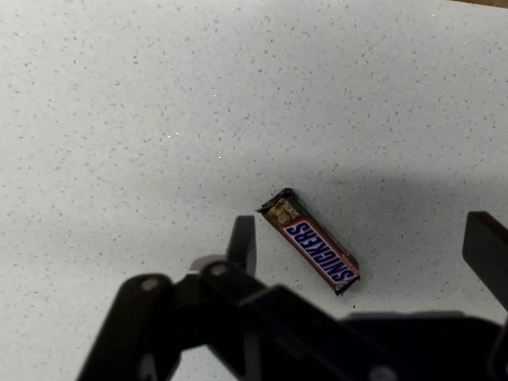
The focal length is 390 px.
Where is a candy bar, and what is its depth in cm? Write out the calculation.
Position in the image: (313, 243)
Endpoints: (299, 252), (324, 228)
Span in pixels = √((324 - 299)² + (252 - 228)²) = 35 px
True span ≈ 3.1 cm
Distance from the camera = focal length × true span / span in pixels = 390 × 3.1 / 35 = 34.5 cm
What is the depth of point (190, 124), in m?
0.331
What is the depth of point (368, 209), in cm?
35.9
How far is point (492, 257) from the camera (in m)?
0.138
